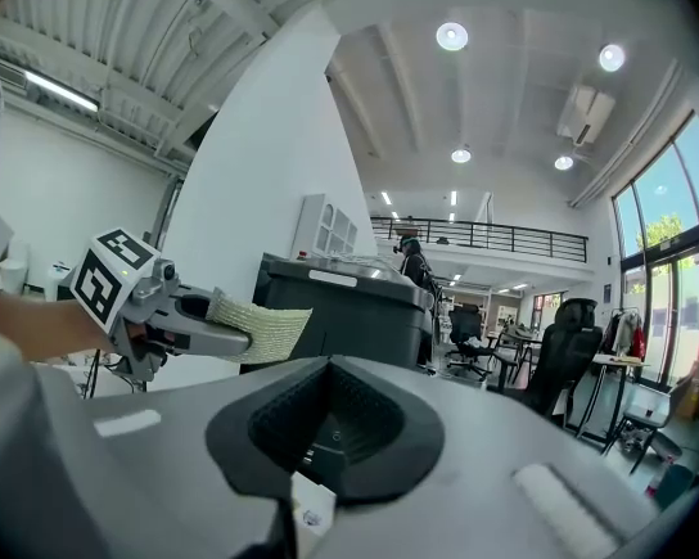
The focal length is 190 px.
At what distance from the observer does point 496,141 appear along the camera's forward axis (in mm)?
3652

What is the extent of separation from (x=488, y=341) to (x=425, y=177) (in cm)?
446.6

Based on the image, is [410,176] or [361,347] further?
[410,176]

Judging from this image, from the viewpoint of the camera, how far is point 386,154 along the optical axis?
200.55 inches

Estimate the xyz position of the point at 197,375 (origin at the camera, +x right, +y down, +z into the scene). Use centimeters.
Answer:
(-40.3, 27.2, 41.1)

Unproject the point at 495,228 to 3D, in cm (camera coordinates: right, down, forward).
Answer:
(404.4, -133.1, 462.3)

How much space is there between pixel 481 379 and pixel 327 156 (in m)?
3.71

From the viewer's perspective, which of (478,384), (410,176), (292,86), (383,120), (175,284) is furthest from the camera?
(410,176)

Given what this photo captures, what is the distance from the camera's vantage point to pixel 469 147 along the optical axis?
414.4cm

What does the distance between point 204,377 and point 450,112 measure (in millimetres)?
5804

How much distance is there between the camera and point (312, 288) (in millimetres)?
534

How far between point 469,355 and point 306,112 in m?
3.95

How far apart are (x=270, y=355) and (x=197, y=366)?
0.40 metres

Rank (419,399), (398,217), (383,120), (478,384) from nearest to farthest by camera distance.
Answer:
(419,399) < (478,384) < (383,120) < (398,217)

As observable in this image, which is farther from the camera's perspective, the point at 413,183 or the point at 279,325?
the point at 413,183

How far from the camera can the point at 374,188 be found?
554.0 cm

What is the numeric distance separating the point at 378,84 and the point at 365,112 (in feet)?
2.87

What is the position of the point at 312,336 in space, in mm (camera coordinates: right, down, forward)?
(-99, 157, 522)

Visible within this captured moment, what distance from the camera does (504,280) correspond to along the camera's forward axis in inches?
190.81

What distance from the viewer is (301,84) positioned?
1.43 m

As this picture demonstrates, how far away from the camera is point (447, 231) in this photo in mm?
5304

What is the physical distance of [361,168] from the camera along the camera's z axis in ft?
17.78

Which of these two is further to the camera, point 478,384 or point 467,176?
point 467,176
